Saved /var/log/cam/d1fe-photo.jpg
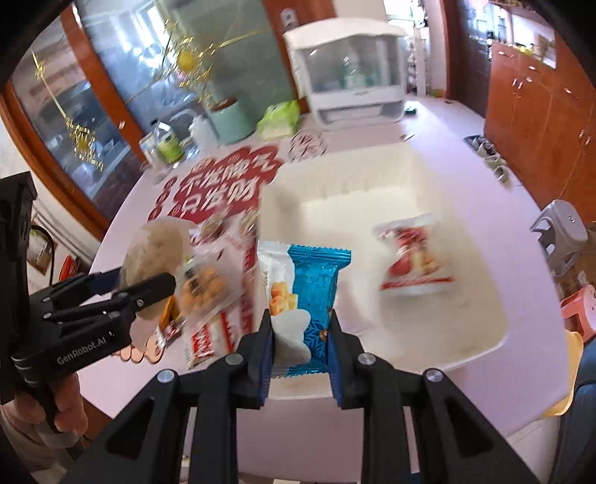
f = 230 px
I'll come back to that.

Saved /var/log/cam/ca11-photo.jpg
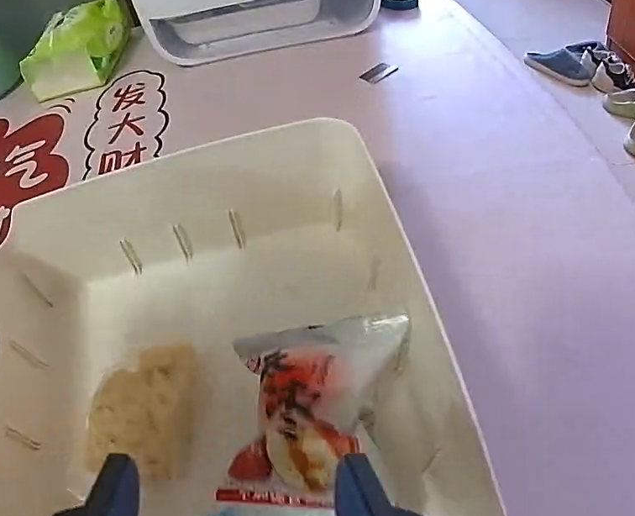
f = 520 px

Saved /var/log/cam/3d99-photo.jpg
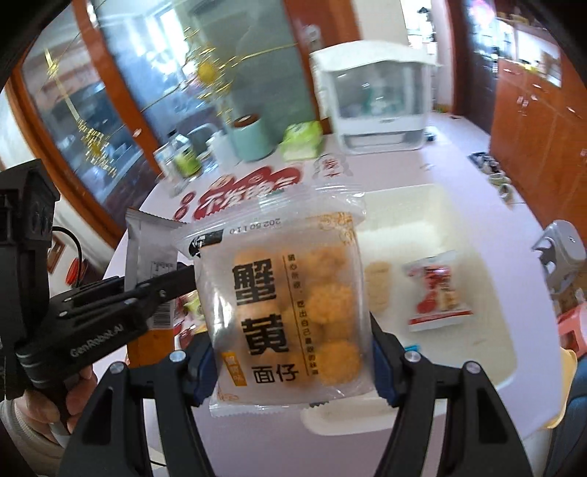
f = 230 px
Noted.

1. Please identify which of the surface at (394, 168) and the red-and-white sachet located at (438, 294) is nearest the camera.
The red-and-white sachet located at (438, 294).
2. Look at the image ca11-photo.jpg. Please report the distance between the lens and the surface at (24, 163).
Roughly 17.6 inches.
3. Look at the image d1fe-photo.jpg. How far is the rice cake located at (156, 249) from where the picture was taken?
Roughly 5.5 inches.
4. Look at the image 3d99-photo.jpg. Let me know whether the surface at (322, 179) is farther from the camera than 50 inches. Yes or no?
No.
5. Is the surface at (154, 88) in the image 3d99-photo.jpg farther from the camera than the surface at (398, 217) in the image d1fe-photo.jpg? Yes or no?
Yes.
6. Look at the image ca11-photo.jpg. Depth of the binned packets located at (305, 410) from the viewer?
Roughly 8.4 inches.
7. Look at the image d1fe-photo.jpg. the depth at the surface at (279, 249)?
Roughly 4.7 inches.
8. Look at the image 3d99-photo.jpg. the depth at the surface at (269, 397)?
Roughly 3.2 inches.
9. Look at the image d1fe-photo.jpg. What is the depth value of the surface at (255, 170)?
Roughly 19.6 inches.
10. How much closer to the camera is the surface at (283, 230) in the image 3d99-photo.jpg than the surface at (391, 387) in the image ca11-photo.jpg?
6.3 inches.
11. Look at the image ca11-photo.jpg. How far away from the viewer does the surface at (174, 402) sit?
Roughly 9.7 inches.
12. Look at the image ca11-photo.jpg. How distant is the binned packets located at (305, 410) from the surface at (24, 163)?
Roughly 15.9 inches.
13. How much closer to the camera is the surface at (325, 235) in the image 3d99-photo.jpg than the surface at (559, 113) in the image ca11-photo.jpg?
12.9 inches.
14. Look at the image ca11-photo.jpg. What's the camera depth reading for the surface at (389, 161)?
Roughly 15.2 inches.
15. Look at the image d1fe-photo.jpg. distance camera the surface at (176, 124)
Roughly 24.2 inches.
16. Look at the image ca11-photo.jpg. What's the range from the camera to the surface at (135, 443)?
Roughly 9.2 inches.
